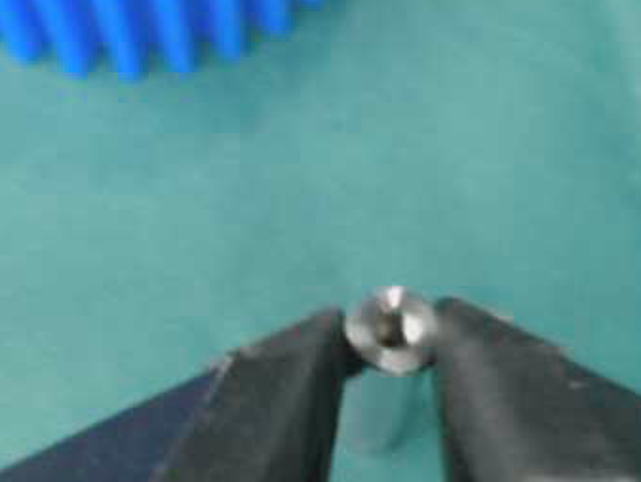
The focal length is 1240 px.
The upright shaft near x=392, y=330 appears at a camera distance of 13.9 cm.
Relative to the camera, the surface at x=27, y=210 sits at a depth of 20.3 cm.
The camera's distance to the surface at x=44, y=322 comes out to 19.6 cm.
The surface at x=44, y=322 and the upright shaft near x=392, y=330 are 7.6 cm apart.
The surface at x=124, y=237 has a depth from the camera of 20.2 cm.
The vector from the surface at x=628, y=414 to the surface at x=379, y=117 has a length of 10.5 cm.
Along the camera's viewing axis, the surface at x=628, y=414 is 11.3 cm out.
